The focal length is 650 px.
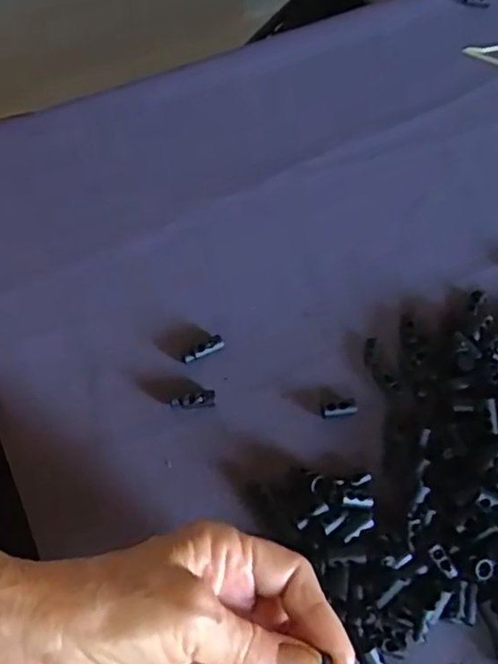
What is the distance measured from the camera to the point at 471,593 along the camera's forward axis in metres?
0.312

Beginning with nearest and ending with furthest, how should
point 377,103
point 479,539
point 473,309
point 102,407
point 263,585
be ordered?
point 263,585 < point 479,539 < point 102,407 < point 473,309 < point 377,103

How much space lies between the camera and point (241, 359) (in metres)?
0.372

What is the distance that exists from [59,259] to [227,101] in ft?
0.552

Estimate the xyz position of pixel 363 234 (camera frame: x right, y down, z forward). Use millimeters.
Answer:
(71, -61, 415)

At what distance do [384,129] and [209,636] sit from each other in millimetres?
347

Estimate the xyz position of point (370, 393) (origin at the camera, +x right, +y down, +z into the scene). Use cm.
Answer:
(6.6, 3.4, 36.5)

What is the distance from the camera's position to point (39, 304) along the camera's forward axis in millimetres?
377

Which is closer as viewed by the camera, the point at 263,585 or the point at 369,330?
the point at 263,585

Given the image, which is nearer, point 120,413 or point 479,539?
point 479,539

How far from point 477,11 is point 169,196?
0.974ft

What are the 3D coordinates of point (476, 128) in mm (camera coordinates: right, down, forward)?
(155, -140, 461)

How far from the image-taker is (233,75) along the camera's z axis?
47.2 centimetres

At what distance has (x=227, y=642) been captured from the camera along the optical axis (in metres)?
0.234

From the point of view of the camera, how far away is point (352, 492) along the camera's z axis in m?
0.324

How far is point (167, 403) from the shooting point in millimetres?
352

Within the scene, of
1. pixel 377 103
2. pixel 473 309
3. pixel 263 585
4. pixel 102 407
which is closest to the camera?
pixel 263 585

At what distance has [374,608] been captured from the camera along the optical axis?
30.6 cm

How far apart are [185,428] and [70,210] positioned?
0.158 m

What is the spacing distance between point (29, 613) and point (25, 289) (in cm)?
20.4

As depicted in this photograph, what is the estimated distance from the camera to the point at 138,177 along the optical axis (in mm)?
421

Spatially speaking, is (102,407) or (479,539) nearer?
(479,539)

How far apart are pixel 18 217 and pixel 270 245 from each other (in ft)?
0.513
